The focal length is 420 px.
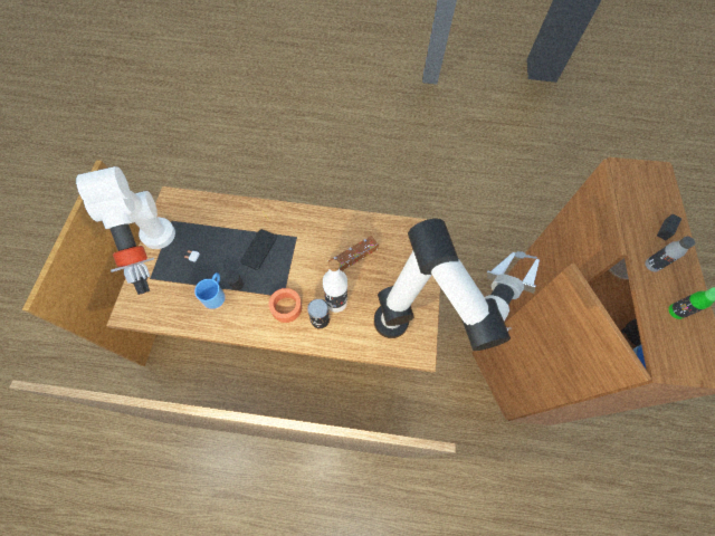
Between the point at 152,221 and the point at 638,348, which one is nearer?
the point at 638,348

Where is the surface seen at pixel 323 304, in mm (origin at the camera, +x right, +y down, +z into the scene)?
(-107, 114, 1327)

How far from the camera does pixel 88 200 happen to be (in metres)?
1.135

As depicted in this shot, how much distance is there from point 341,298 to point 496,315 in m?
0.525

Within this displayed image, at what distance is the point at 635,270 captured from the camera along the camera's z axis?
1.184 m

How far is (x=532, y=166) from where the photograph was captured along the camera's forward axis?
8.681 ft

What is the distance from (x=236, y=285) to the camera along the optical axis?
1.430 meters

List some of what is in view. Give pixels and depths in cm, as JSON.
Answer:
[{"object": "can", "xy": [318, 313], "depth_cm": 131.4}, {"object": "mug", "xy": [209, 292], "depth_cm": 146.0}, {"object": "phone", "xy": [258, 249], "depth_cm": 152.9}]

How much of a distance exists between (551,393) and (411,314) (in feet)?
2.240

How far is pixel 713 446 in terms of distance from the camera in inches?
77.76

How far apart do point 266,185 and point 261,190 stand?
4.1 centimetres

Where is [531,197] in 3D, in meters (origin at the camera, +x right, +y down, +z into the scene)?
(1.051, -0.429, 2.549)

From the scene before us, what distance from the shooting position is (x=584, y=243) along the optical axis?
142.1 cm

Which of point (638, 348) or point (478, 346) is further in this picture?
point (638, 348)

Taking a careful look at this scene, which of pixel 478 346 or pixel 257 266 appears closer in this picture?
pixel 478 346

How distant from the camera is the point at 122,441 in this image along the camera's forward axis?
1.931 meters

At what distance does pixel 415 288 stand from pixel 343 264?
0.441 m

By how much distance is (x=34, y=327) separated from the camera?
2146mm
